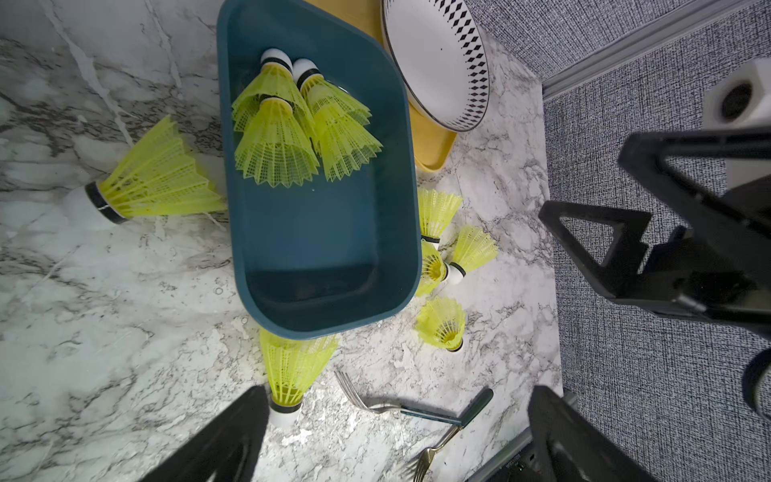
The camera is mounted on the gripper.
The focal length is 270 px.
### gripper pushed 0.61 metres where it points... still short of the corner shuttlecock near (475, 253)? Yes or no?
No.

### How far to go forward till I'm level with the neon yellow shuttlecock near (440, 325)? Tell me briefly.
About 0.197 metres.

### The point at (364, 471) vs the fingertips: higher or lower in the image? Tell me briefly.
In the image, the point at (364, 471) appears lower than the fingertips.

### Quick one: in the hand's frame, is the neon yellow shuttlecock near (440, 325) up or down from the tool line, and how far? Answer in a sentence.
Move 0.148 metres down.

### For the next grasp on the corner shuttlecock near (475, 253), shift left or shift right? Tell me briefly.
Right!

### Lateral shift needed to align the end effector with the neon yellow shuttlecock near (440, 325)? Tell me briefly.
0.059 metres right, more or less.

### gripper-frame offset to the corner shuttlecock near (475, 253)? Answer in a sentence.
Go 0.115 metres right, 0.092 metres down and 0.270 metres forward.

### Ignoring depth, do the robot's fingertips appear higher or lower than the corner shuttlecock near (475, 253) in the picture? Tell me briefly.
In the picture, the robot's fingertips appear lower than the corner shuttlecock near (475, 253).

